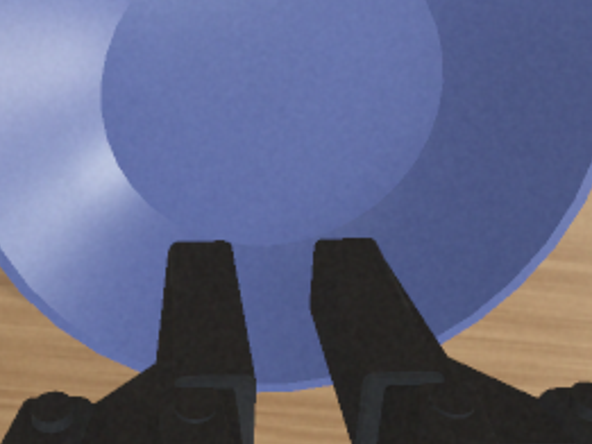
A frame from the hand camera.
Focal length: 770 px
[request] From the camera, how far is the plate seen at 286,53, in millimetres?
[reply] 194 mm
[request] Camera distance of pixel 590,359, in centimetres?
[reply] 27.0 cm
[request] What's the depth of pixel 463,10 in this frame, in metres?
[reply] 0.195 m
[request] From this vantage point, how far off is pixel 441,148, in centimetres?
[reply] 21.4 cm
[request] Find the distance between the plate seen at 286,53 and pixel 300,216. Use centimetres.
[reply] 4.8 cm
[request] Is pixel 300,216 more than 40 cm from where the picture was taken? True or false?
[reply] false
